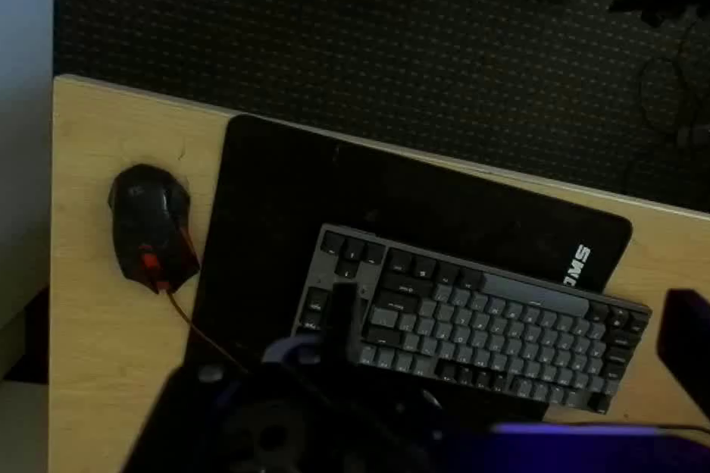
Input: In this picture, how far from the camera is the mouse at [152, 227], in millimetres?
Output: 475 mm
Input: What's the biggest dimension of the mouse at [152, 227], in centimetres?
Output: 11.7 cm
